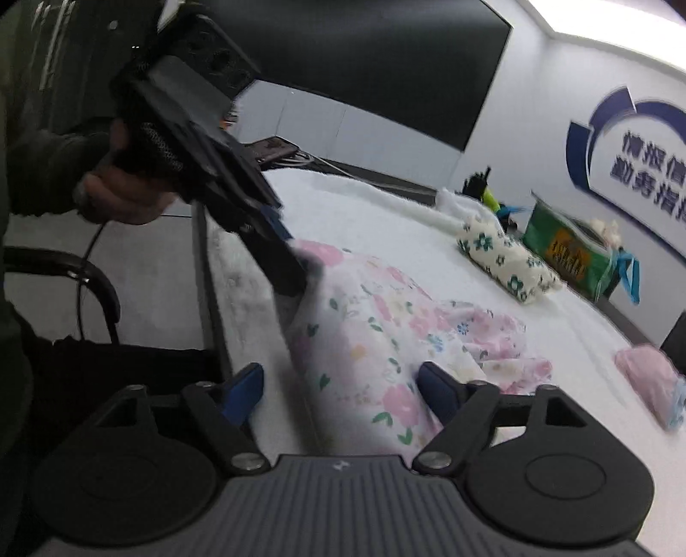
camera range to point (x=154, y=226): 164.5cm
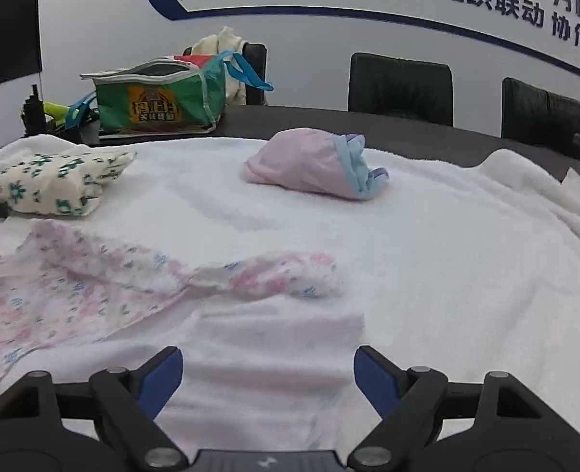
camera range to point (x=90, y=135): 71.8cm
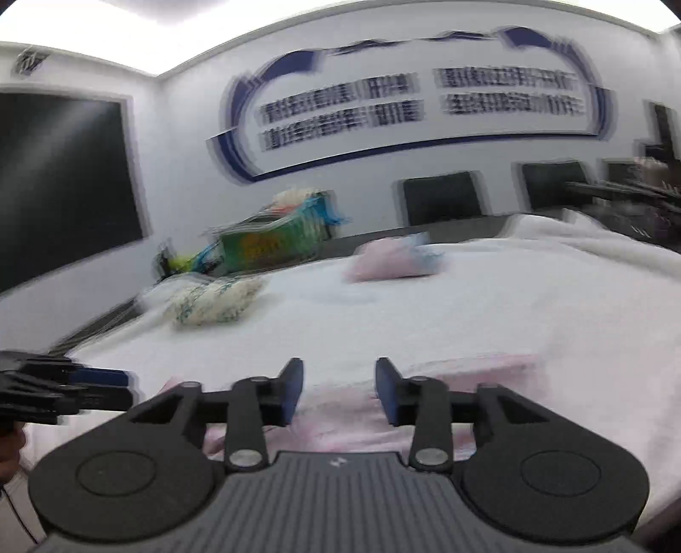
camera range to point (x=289, y=138): 257.0cm
